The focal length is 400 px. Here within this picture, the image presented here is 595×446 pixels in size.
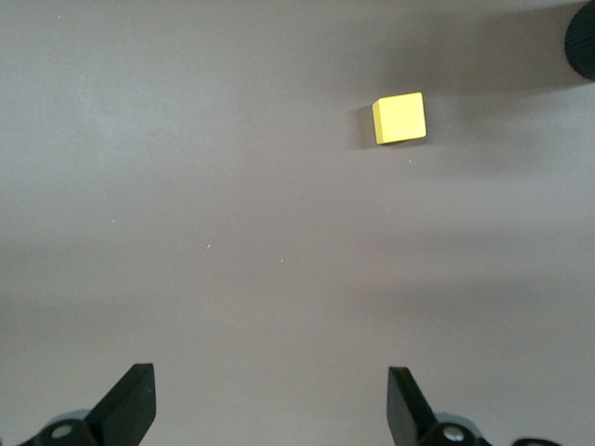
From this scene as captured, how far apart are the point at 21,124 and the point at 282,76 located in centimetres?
34.4

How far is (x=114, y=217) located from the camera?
531 millimetres

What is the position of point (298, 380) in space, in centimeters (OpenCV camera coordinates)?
(0.1, 22.6, 56.2)

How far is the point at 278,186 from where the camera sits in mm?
520

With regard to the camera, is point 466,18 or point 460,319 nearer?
point 466,18

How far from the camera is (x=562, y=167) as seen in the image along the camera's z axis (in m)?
0.51

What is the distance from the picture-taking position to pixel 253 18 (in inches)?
19.27

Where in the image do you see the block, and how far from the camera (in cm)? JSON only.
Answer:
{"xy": [399, 119], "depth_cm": 45.3}

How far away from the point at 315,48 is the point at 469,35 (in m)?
0.19

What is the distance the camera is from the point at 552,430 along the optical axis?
1.850 ft

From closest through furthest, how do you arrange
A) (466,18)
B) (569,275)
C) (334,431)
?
(466,18) < (569,275) < (334,431)

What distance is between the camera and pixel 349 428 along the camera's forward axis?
22.49 inches

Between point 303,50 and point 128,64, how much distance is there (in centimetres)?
21.9

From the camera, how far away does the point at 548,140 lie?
503mm

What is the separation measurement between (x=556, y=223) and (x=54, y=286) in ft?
2.25

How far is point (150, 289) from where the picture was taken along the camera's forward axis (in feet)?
1.79

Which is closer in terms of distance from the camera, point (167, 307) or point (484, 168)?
point (484, 168)

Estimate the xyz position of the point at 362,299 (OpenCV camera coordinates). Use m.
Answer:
(0.089, 0.105, 0.541)
